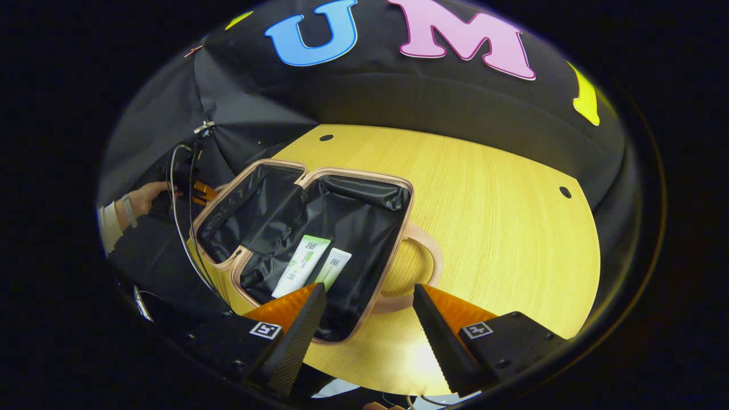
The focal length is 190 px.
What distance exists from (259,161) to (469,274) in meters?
0.53

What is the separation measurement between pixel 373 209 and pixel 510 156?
520 mm

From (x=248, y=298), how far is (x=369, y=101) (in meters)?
0.65

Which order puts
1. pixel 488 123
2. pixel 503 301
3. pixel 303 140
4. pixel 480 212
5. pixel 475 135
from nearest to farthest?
pixel 503 301, pixel 480 212, pixel 488 123, pixel 475 135, pixel 303 140

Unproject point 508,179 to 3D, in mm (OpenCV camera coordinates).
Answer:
(384, -94, 372)

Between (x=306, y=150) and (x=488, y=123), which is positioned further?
(x=306, y=150)

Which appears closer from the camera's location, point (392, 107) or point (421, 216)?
point (421, 216)

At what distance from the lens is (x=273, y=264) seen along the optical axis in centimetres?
26.4

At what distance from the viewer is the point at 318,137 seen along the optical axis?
626 mm

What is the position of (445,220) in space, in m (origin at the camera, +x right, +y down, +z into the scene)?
(0.148, 0.022, 0.319)

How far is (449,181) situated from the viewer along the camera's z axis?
1.264 feet

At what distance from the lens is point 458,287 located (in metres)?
0.23

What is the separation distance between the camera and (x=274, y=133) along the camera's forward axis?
2.126 ft

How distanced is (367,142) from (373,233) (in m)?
0.39

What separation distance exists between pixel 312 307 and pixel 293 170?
34.1cm

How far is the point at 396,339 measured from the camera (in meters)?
0.19

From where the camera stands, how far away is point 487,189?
35.5cm

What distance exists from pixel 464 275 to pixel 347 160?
1.395 ft

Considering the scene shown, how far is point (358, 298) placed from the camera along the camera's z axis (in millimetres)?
217

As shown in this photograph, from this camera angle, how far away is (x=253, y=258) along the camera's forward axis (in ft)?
0.78

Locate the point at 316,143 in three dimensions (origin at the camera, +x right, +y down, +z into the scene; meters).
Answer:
(-0.178, -0.271, 0.595)

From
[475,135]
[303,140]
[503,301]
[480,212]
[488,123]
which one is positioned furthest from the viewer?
[303,140]

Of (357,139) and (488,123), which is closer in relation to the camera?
(488,123)
